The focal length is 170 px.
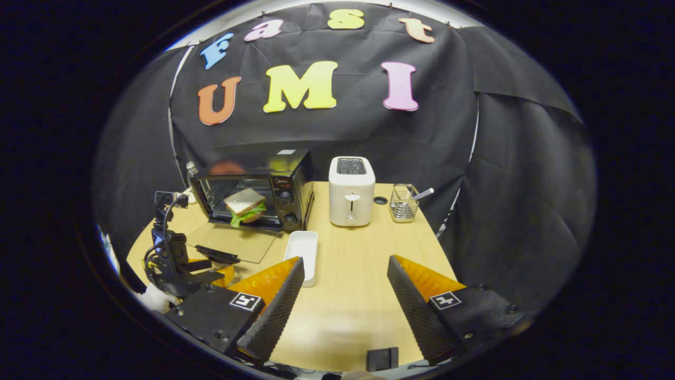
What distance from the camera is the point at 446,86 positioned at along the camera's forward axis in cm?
53.3

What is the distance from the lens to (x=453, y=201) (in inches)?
33.60

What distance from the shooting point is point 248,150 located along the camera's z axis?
0.772 meters

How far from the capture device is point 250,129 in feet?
2.345

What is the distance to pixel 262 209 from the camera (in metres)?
0.461

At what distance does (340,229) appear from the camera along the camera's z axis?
18.89 inches

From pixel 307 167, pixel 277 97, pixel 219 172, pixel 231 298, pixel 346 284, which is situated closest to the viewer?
pixel 231 298

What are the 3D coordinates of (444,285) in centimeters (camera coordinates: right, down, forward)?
(6.7, 6.6, 7.7)

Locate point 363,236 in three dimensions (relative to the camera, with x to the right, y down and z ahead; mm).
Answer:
(65, 131, 454)

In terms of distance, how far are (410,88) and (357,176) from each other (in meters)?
0.588

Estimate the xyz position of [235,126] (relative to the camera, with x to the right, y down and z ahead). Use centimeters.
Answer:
(-55.6, -40.9, 70.2)

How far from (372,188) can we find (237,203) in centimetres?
39.4

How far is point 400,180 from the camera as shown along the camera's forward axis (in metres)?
0.824

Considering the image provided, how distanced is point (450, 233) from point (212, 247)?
1.167 m

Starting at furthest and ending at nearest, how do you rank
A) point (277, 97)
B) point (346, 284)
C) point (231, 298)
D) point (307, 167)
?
1. point (277, 97)
2. point (307, 167)
3. point (346, 284)
4. point (231, 298)

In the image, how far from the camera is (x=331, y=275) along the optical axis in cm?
33.7

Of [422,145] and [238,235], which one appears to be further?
[422,145]

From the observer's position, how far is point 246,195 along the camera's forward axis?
48.2 cm

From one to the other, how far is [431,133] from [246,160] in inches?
31.28

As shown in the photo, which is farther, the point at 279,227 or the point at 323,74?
the point at 323,74

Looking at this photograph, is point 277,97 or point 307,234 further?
point 277,97

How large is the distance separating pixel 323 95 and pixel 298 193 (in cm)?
56.4

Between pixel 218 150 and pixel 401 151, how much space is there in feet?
3.295
